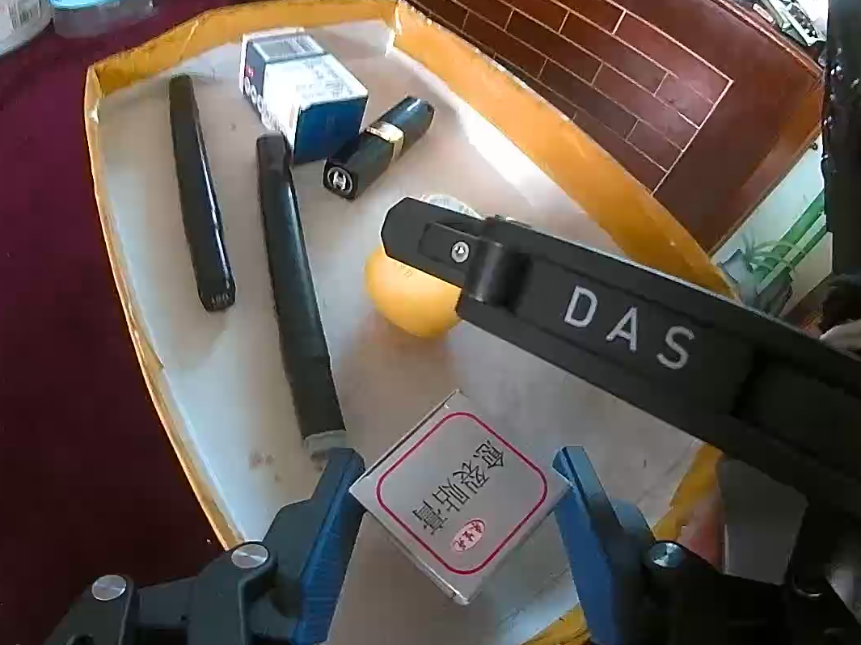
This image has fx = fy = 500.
Q1. Measure the width of the silver box from the image.
A1. 3.2 centimeters.

Q2. Let me know the depth of the silver box.
A2. 9.7 centimeters.

